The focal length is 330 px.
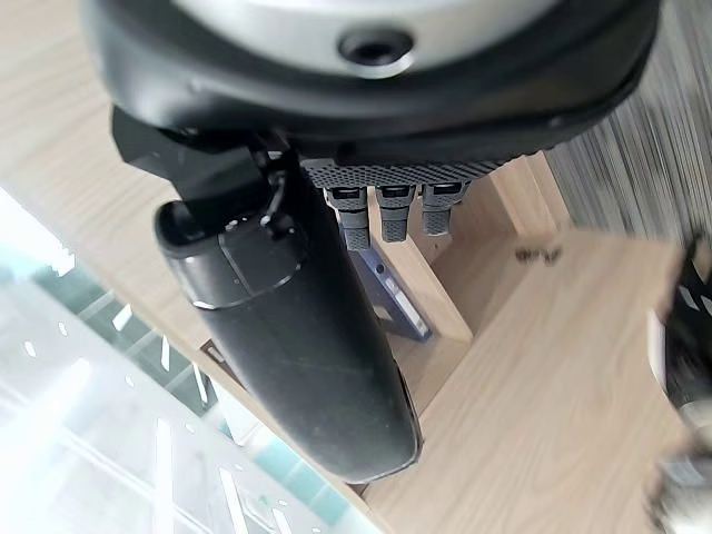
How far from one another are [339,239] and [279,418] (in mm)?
46

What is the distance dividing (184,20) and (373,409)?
81 mm

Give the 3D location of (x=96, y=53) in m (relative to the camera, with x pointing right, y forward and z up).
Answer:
(-0.038, 0.049, 0.033)

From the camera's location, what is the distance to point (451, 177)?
79 mm

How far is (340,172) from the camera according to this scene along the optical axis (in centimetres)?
7.6

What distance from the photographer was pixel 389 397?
0.279ft

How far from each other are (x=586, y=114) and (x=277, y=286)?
63 millimetres

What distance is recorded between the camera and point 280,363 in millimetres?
70

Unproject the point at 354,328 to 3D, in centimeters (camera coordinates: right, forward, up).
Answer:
(0.0, 7.3, -1.1)

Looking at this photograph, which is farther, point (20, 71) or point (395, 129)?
point (20, 71)

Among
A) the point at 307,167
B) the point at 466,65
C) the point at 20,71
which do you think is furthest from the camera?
the point at 20,71

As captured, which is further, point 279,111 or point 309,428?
point 309,428

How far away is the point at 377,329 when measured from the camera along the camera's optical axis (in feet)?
0.264

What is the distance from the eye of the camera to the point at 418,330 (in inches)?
24.16

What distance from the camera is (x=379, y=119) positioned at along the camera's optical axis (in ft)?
0.175

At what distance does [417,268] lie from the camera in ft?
1.720

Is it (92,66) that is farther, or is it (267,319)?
(92,66)

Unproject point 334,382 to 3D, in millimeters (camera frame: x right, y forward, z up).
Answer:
(-5, 75, -23)

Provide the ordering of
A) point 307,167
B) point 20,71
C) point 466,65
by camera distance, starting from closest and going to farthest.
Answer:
point 466,65, point 307,167, point 20,71

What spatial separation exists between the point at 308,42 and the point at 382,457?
0.306 ft

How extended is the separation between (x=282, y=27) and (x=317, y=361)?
5.7 centimetres

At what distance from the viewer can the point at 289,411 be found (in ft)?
0.258

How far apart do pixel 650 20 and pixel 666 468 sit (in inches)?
14.28
